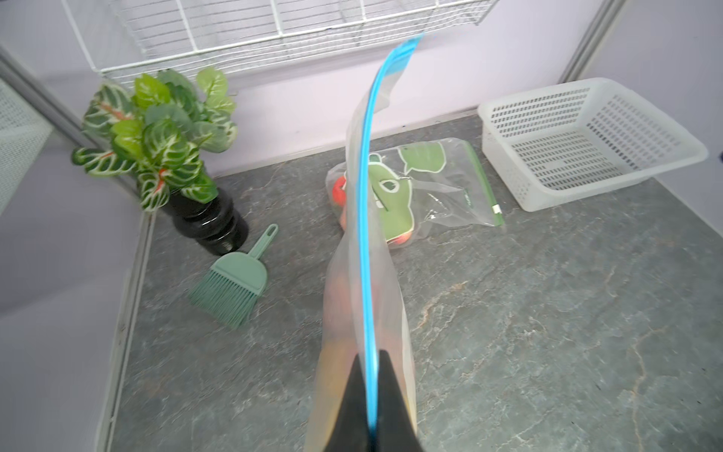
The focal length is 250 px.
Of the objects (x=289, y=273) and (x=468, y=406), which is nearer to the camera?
(x=468, y=406)

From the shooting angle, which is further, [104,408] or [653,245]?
[653,245]

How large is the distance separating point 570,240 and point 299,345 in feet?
1.785

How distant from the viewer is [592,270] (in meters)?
0.465

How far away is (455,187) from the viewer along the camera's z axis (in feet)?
1.566

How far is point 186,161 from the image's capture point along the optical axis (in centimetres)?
32.4

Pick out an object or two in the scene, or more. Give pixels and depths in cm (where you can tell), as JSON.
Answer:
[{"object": "blue zipper strip", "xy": [365, 235]}, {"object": "green hand brush", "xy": [235, 289], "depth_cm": 47.1}]

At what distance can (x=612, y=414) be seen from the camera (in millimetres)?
358

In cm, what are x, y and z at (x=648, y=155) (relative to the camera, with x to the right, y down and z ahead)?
(60.0, -13.2, 53.3)

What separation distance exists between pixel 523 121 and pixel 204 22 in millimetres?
695

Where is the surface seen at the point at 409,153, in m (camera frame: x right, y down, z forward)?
(0.092, -0.131, 0.518)

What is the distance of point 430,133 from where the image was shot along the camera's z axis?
0.679m

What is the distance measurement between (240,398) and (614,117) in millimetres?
926

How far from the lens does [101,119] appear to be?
0.915 feet

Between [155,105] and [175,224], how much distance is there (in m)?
0.209

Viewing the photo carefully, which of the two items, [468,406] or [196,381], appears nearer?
[468,406]

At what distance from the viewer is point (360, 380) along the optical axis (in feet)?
0.252

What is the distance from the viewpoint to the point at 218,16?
0.437 m
